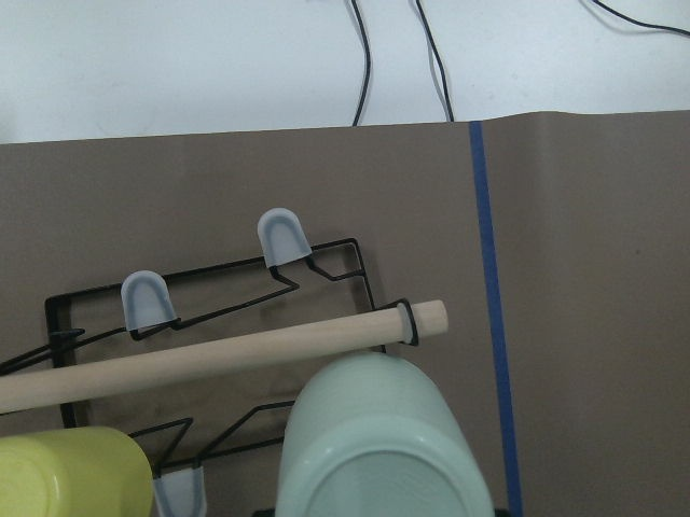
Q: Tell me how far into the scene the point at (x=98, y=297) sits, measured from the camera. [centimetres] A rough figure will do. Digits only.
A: 36
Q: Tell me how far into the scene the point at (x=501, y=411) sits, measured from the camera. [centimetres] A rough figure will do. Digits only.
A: 37
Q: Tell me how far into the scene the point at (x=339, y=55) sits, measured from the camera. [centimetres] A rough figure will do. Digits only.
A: 51
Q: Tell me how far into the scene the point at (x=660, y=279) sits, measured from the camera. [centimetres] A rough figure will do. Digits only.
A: 39
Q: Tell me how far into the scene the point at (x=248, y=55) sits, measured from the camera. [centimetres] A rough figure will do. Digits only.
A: 50
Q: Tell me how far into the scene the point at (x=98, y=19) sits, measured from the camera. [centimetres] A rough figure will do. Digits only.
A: 50
